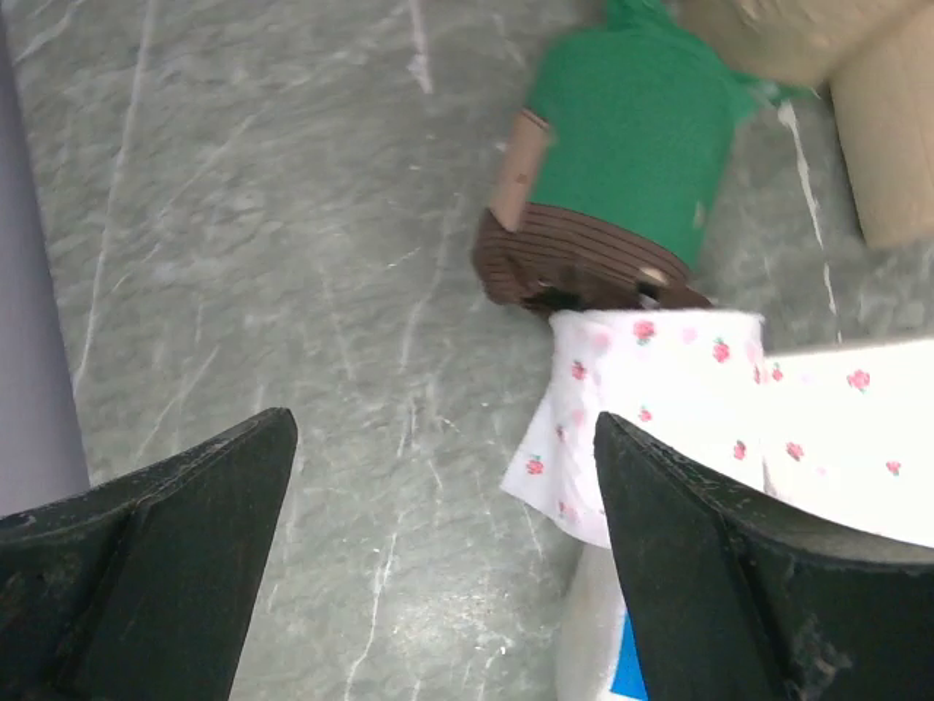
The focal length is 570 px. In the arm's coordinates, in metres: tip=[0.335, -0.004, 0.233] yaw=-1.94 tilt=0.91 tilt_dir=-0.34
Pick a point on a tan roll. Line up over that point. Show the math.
Tan roll: pixel (883, 88)
Where the gripper would land: (489, 395)
Error right in the picture ≈ 0.210 m
Error up in the picture ≈ 0.163 m
Picture right, in the arm's axes = (cos(yaw), sin(yaw)) = (cos(-1.94), sin(-1.94)) = (-0.361, -0.933)
Picture up, in the arm's axes = (-sin(yaw), cos(yaw)) = (0.933, -0.361)
Move = error right × picture right + error up × picture up = 0.210 × (-0.361, -0.933) + 0.163 × (0.933, -0.361) = (0.076, -0.255) m
Target = tip + move = (0.335, -0.004) + (0.076, -0.255) = (0.411, -0.259) m
Distance to move = √(0.076² + (-0.255)²) = 0.266 m
Lined up to begin with (within 0.02 m)? 0.266 ≥ 0.02, so no
